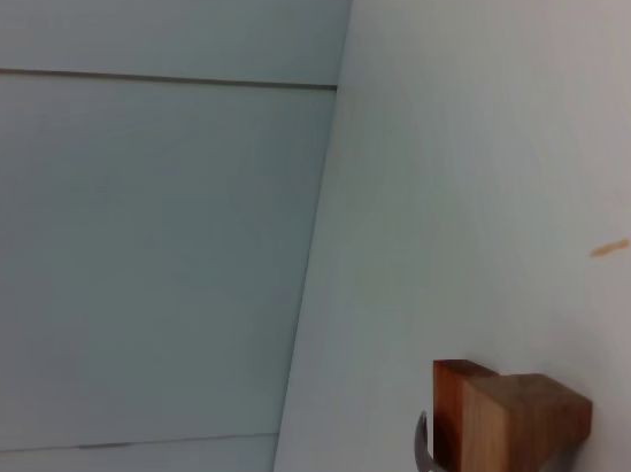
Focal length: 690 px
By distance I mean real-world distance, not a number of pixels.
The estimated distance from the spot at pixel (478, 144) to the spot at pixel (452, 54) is 54 millimetres.
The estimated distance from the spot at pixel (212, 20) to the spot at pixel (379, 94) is 141 millimetres.
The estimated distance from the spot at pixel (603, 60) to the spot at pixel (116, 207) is 428 millimetres.
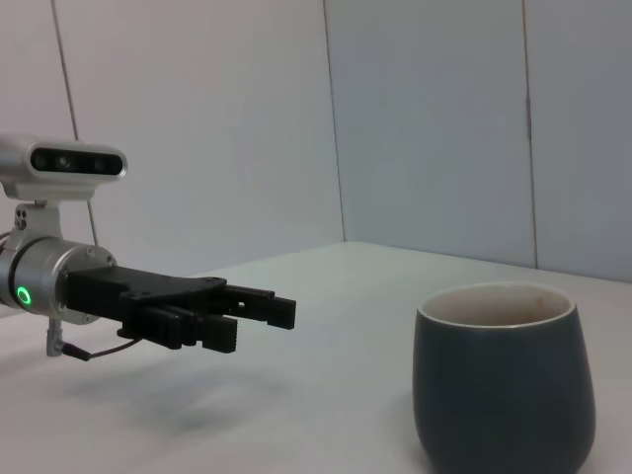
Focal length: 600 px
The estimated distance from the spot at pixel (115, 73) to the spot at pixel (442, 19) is 453 millimetres.
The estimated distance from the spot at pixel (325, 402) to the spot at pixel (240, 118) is 617 millimetres.
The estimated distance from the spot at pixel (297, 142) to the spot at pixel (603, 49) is 510 millimetres.
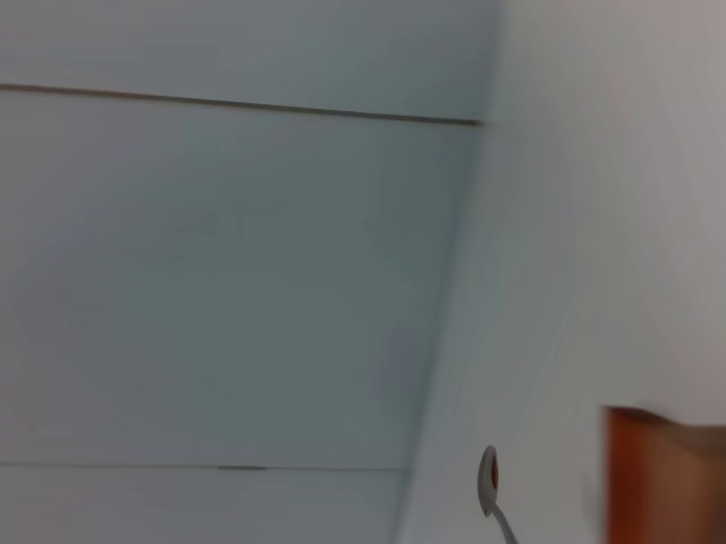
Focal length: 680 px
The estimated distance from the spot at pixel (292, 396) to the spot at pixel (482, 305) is 270 millimetres.
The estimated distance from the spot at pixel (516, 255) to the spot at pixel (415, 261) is 184 millimetres.
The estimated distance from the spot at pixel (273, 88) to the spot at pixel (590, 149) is 254 millimetres.
